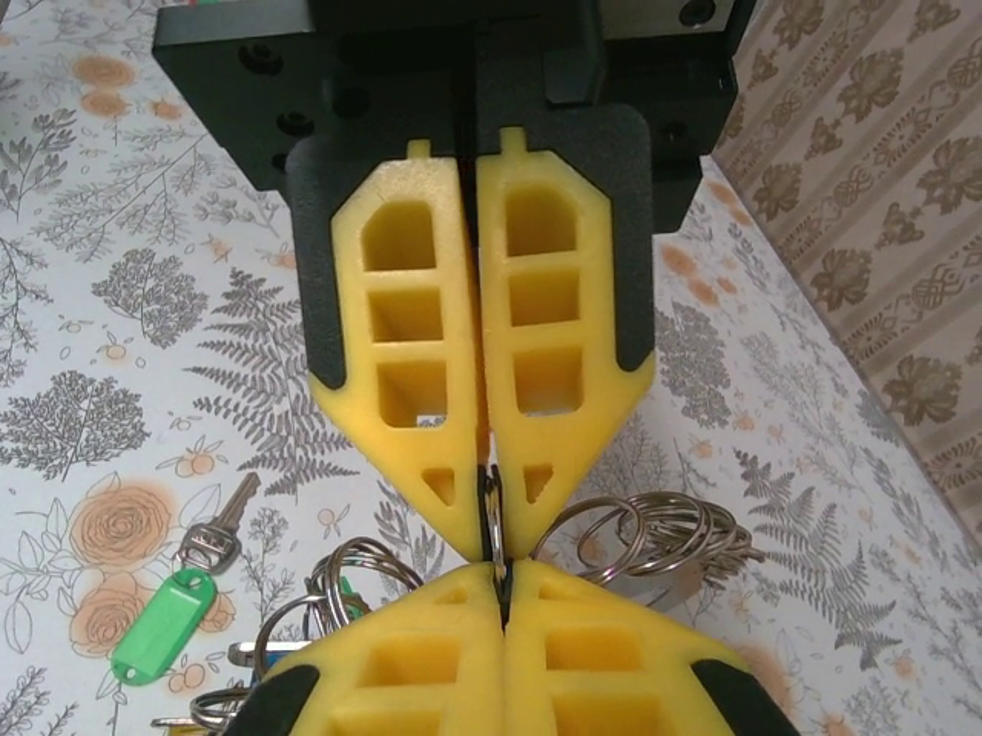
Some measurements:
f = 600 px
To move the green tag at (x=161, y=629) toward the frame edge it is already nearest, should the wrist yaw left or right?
right
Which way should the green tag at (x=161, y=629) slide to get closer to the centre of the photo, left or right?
right
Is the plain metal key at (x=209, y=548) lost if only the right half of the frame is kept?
yes
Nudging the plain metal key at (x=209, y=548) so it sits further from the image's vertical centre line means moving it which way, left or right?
left
